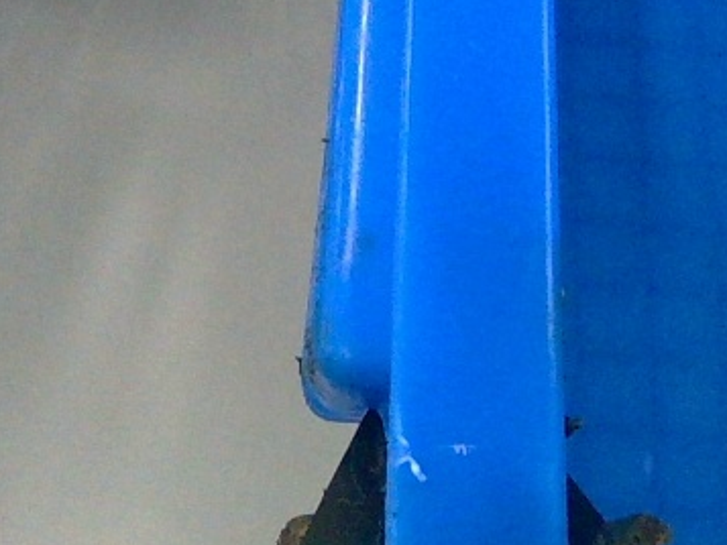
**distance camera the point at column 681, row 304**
236 mm, roughly.

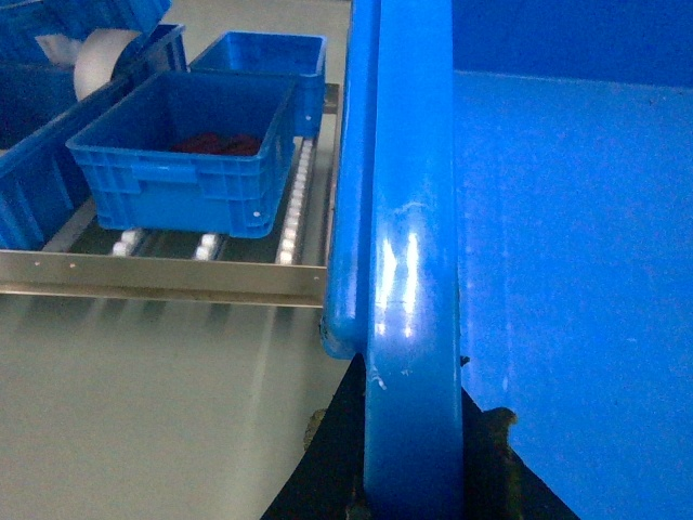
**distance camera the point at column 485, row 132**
275 mm, roughly.

